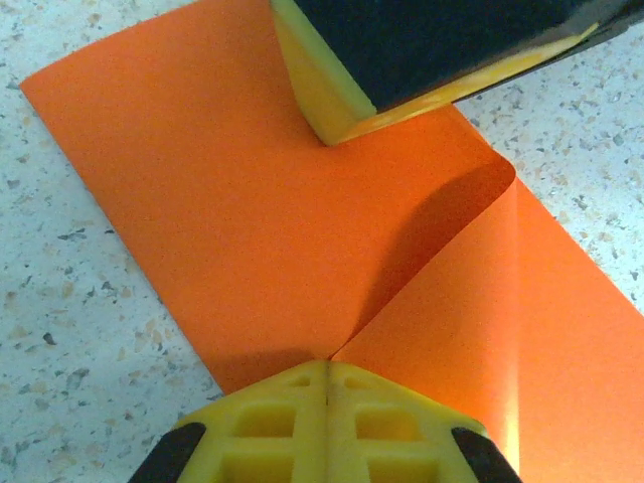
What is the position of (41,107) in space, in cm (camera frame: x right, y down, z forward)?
(-7.9, -3.8, 10.9)

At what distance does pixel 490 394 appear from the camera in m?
0.095

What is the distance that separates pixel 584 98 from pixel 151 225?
0.440ft

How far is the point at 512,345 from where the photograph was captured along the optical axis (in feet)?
0.324

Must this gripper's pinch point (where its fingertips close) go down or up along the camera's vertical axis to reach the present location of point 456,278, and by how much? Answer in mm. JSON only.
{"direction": "up", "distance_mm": 25}

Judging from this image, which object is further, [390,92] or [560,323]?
[560,323]

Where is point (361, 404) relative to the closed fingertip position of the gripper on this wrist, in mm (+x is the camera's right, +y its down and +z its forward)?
(6, -5, -22)

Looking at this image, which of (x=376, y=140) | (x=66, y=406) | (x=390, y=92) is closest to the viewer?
(x=390, y=92)

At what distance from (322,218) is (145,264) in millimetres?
47

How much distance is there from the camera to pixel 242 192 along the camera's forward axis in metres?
0.106

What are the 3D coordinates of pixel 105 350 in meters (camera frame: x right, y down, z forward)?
(-0.053, 0.027, 0.095)

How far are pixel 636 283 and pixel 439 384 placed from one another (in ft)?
0.211

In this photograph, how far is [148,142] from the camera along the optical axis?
0.108 metres

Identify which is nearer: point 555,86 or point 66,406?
point 66,406

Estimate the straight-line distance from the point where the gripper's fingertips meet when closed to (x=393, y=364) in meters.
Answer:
0.017

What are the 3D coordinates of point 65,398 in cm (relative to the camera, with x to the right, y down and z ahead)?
(-6.1, 3.7, 9.2)

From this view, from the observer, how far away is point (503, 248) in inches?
4.14

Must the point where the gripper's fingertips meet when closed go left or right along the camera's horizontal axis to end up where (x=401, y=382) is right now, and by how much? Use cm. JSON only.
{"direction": "right", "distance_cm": 1.8}

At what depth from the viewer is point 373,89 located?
0.072 m

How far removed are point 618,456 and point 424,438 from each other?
0.069 m

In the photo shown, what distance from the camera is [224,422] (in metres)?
0.065

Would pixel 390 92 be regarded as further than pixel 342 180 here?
No

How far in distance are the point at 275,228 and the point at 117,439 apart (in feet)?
0.204

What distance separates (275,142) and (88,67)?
59mm

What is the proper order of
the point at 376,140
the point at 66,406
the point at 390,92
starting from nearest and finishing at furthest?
the point at 390,92 < the point at 66,406 < the point at 376,140

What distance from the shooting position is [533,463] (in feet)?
0.306

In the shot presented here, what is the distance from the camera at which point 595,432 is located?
0.315 feet
